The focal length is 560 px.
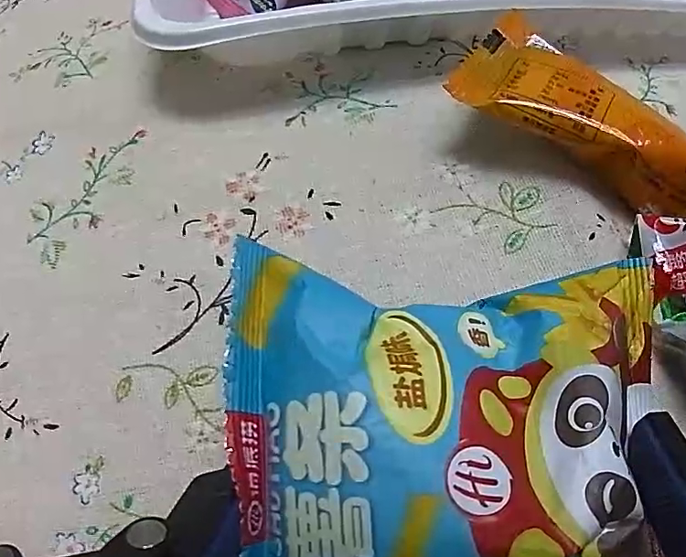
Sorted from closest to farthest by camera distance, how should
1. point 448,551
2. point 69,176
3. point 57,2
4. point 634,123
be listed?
point 448,551
point 634,123
point 69,176
point 57,2

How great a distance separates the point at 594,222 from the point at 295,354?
0.359 ft

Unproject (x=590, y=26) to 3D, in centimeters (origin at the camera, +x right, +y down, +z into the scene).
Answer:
(9.6, -10.4, 19.7)

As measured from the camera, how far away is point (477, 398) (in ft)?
0.34

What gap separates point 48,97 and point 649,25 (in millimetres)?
254

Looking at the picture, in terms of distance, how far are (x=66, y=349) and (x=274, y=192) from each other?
0.265 feet

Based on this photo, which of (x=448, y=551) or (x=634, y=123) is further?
(x=634, y=123)

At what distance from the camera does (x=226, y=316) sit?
0.16m

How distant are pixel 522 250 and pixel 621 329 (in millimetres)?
51

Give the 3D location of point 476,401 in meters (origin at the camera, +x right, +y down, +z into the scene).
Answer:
(0.025, 0.023, 0.103)

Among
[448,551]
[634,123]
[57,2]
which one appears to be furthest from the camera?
[57,2]

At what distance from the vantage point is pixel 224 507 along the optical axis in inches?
3.55

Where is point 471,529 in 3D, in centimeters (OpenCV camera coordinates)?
(2.2, 4.6, 9.4)

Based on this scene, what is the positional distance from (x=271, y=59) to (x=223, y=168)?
48mm

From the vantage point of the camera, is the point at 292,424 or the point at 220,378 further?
the point at 220,378

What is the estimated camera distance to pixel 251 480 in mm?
95

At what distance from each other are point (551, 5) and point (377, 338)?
14.4cm

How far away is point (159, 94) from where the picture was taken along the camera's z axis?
7.90 inches

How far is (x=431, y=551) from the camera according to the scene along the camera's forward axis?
93 millimetres

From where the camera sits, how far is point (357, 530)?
93mm

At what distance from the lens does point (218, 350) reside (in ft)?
0.50

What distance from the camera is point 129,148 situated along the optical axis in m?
0.19
